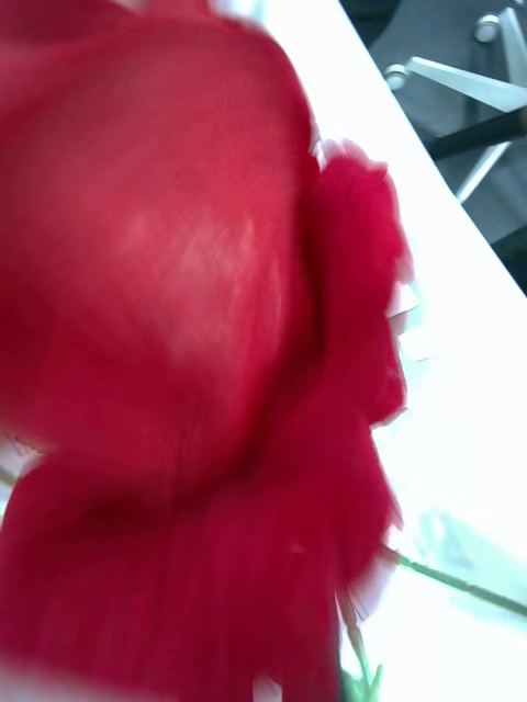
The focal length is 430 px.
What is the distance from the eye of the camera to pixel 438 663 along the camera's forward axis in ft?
0.798

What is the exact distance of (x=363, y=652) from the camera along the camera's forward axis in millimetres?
238

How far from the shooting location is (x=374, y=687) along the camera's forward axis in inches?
9.26

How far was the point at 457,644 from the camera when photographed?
248 mm

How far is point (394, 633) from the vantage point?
0.799ft

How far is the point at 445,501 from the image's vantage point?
0.260 m

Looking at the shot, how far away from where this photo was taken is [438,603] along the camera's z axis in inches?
9.87
